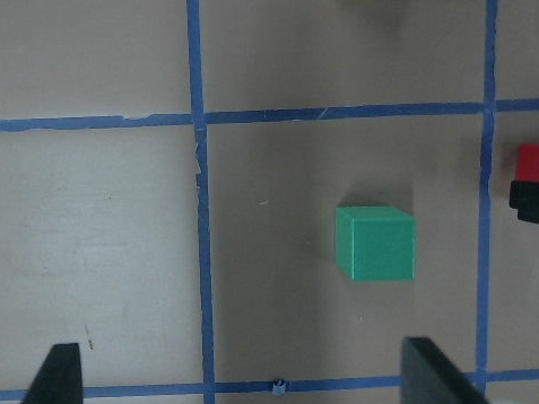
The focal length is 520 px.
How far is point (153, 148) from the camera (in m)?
0.442
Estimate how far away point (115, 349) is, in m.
0.462
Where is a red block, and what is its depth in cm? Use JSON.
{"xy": [536, 159], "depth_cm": 41.9}
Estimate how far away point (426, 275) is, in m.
0.454
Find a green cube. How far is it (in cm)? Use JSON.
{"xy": [375, 235], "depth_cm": 39.9}
